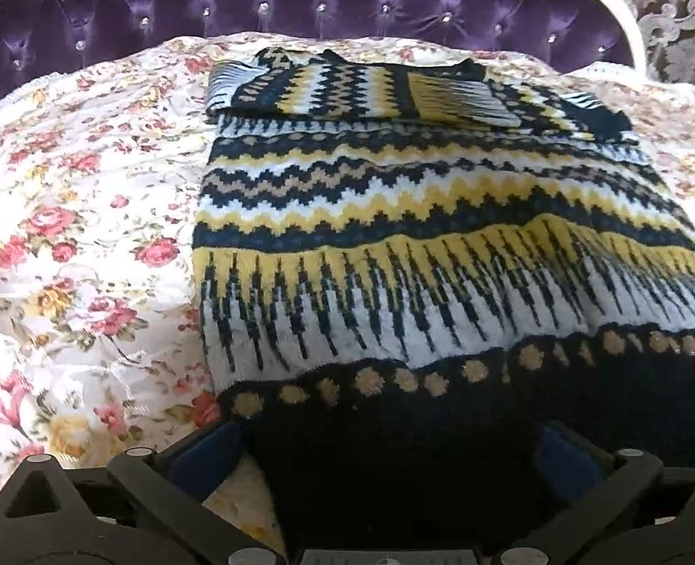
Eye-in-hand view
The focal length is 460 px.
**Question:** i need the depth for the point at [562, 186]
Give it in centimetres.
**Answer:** 26.4

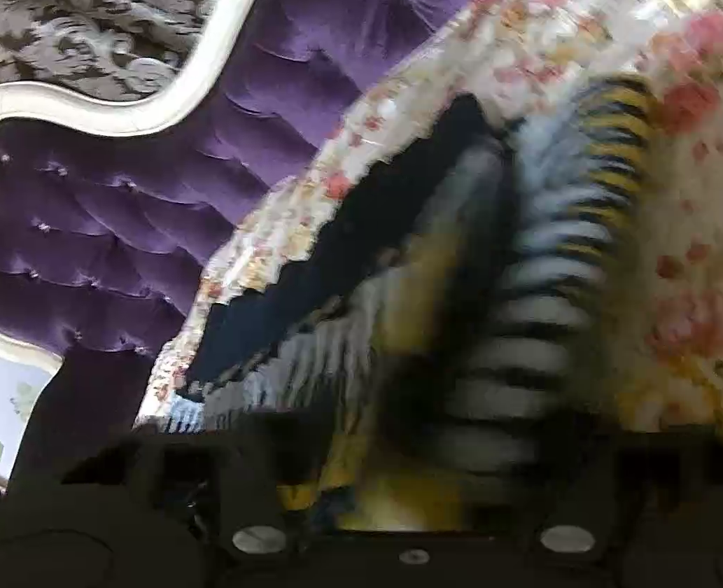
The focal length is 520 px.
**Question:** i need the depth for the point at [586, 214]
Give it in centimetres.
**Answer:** 12.1

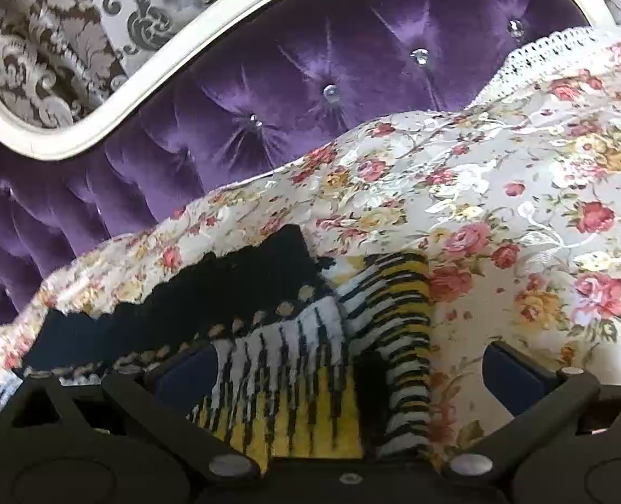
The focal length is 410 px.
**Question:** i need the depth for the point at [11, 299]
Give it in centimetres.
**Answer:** 59.2

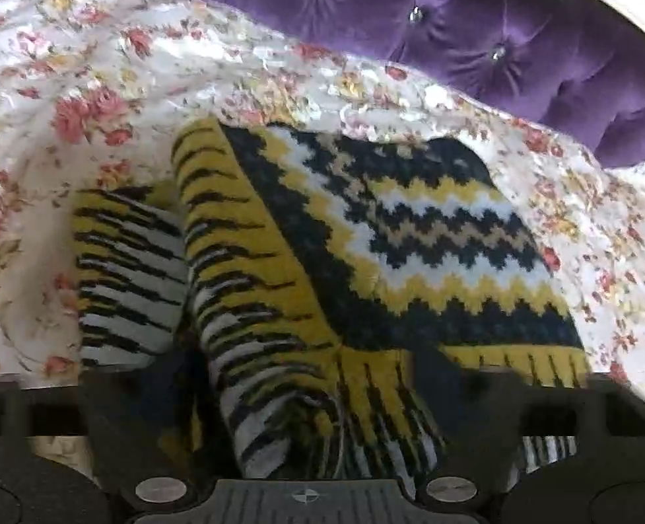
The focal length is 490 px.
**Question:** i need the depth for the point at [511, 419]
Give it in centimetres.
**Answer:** 7.9

